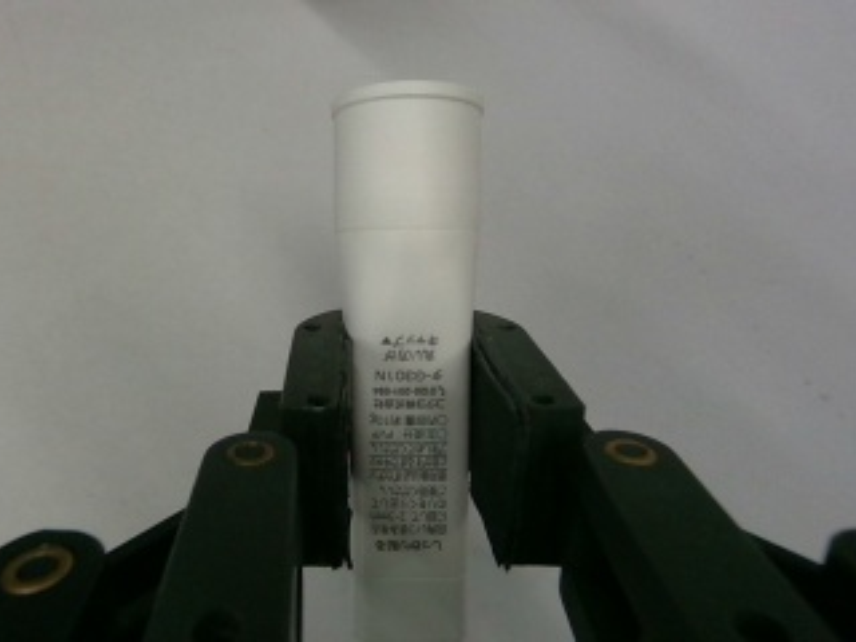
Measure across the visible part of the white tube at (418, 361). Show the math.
Actual size ~ 1.6 cm
Edges: (354, 361), (469, 361)
Size in the image = 469 - 354 = 115 px
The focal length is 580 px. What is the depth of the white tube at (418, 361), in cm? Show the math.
Depth = focal length * actual size / size in the image = 580 * 1.6 / 115 = 8.1 cm
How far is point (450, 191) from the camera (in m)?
0.080
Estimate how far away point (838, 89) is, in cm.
16.4
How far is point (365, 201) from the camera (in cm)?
8.1
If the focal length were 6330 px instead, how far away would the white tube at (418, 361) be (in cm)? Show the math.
Depth = focal length * actual size / size in the image = 6330 * 1.6 / 115 = 88.1 cm
